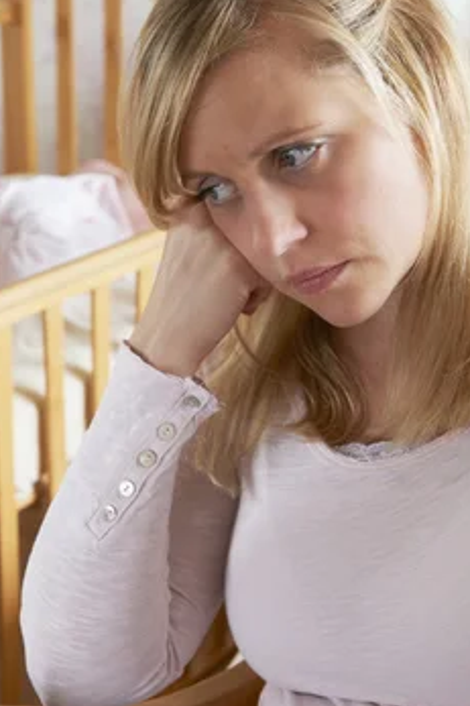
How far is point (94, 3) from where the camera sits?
302 cm

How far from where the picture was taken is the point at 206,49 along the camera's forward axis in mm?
944

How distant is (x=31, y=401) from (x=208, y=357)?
774 mm

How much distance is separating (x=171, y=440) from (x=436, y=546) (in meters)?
0.19

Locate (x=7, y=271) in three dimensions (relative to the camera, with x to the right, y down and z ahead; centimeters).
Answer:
(-32, -11, 223)

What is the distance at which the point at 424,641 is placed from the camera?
0.98 m

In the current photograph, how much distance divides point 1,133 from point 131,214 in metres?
0.92

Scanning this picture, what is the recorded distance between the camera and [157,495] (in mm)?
1063

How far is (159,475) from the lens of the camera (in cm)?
105

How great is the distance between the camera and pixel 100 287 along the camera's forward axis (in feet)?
5.86

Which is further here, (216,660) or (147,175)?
(216,660)

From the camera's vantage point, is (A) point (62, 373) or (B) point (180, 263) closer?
(B) point (180, 263)

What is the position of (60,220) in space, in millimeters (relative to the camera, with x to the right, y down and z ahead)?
(-247, -187, 2257)

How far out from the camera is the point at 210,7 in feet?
3.12

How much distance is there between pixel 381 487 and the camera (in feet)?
3.35

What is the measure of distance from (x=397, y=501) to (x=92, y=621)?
0.79ft

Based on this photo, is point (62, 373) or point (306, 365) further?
point (62, 373)

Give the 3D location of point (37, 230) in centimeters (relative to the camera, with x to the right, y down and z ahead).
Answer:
(-28, -17, 223)

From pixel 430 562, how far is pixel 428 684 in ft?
0.26

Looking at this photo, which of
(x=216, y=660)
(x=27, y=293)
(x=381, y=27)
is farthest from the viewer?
(x=216, y=660)

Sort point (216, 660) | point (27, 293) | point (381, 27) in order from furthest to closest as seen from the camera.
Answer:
point (216, 660) → point (27, 293) → point (381, 27)

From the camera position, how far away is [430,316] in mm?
1027

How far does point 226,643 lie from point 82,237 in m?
0.61
